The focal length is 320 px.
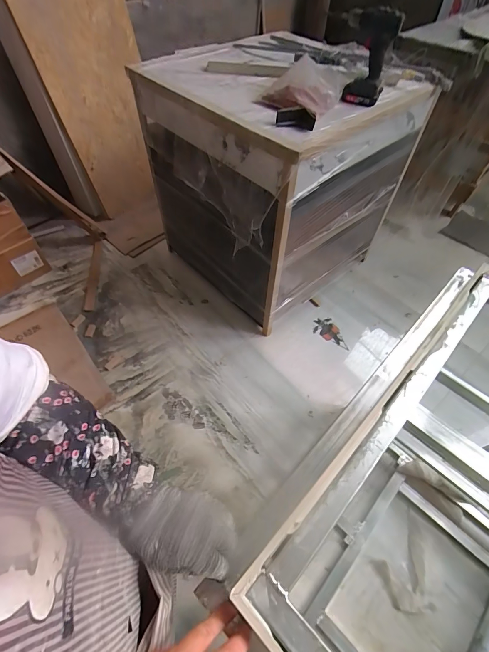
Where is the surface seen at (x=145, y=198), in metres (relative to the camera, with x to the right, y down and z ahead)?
(-0.596, -0.771, 1.903)

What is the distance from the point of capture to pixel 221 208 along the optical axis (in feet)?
4.026

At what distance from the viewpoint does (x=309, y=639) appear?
12.25 inches

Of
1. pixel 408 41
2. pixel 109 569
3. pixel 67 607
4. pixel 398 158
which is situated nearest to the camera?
pixel 67 607

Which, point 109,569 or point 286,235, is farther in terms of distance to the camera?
point 286,235

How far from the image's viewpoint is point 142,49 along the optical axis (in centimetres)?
184.8

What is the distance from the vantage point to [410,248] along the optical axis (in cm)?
192.7

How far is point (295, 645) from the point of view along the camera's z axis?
0.307 metres

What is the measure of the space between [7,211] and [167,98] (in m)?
0.864

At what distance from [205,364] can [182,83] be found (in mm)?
1082

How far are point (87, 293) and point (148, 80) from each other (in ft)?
3.263

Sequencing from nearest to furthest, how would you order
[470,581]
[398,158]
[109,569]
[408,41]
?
[109,569]
[470,581]
[398,158]
[408,41]

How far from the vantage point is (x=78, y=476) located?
334mm

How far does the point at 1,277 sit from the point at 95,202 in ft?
2.146

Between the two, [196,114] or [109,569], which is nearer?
[109,569]

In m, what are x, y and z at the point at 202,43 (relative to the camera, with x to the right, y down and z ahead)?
(-0.237, -1.592, 1.775)

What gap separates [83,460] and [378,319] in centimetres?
155.3

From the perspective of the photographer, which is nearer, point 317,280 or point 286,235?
point 286,235

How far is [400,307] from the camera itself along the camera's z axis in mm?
1670

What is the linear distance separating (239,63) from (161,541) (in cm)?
151.8

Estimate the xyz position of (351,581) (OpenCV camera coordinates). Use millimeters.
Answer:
(341, 818, 1008)

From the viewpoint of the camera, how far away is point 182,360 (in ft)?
4.767

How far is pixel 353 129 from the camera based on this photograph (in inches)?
38.31
